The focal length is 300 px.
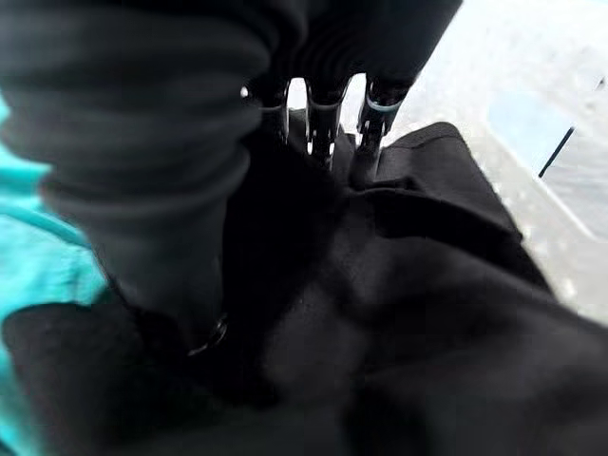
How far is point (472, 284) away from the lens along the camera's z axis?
0.313ft

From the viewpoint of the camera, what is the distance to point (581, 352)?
2.84 inches

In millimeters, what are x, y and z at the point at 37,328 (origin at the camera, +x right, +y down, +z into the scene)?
(-90, 31, 109)

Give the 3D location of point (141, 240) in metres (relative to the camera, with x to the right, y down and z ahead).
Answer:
(-0.030, 0.000, 0.062)

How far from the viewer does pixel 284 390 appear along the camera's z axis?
0.288 ft

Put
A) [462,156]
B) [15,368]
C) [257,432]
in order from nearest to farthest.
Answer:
[257,432]
[15,368]
[462,156]

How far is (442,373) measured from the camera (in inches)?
2.95

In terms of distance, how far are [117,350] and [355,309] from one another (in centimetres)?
8.1

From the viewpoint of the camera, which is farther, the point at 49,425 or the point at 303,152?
the point at 303,152

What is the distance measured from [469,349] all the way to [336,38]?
0.287 ft

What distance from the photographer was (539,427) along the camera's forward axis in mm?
62

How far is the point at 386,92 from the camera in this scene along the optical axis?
10.2 centimetres

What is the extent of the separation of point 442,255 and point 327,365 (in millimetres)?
56

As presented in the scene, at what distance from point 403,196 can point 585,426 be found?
0.089 metres

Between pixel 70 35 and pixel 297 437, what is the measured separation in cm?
8.5

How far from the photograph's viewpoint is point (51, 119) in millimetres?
47

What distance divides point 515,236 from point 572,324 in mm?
53

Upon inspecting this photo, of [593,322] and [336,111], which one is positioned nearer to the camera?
[593,322]

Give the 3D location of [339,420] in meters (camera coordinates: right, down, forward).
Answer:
(0.012, 0.043, 0.072)

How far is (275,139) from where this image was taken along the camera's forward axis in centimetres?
12.5

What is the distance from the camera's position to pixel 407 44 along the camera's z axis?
0.079 meters

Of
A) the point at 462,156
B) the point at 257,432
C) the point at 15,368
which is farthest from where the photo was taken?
the point at 462,156

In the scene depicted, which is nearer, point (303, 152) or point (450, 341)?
point (450, 341)
